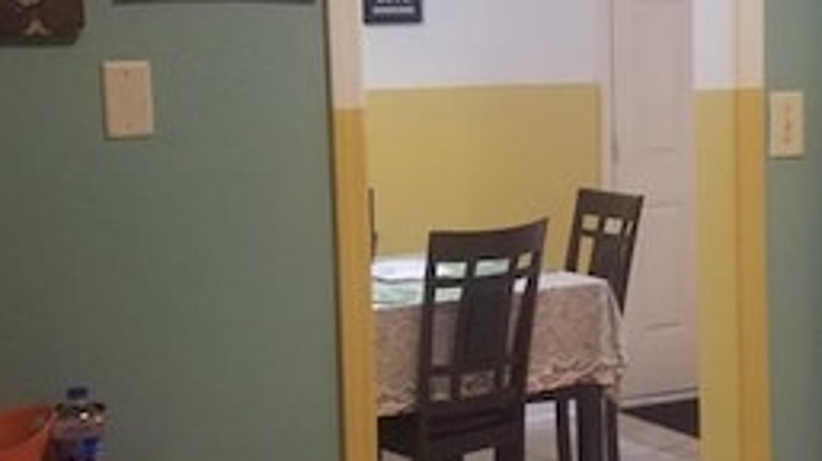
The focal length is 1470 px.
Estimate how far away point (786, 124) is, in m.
2.643
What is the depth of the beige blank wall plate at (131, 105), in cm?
214.5
